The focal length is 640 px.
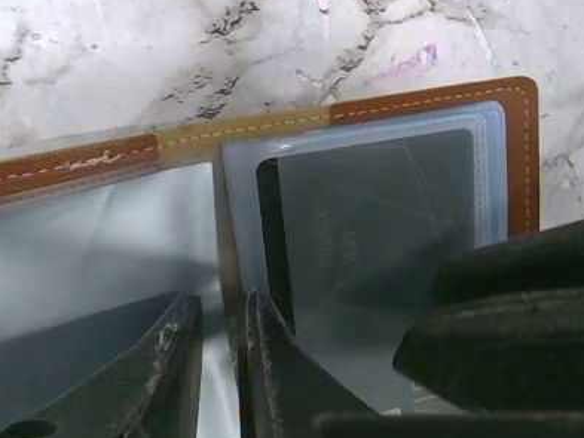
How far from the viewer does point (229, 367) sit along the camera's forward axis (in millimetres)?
156

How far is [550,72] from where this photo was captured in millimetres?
207

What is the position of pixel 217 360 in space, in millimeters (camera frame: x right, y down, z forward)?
(-18, 34, 154)

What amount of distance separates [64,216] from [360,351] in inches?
3.15

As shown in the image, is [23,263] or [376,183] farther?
[376,183]

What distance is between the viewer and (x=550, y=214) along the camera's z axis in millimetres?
219

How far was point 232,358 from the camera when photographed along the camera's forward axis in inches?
6.14

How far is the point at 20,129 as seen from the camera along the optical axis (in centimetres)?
12.6

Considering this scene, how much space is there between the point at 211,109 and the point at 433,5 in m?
0.072

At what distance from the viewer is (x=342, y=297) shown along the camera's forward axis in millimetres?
159

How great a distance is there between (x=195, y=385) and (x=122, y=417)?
58 mm

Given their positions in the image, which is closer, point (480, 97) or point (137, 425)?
point (137, 425)

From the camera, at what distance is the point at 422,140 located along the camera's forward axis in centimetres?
16.6

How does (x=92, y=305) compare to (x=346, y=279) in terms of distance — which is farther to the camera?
(x=346, y=279)

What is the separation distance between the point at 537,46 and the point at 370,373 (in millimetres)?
113

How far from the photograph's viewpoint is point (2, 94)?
123mm

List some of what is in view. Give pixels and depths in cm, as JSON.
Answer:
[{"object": "grey credit card", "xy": [346, 233], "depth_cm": 15.8}]

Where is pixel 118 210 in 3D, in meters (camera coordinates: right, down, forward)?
(-0.038, -0.002, 0.137)
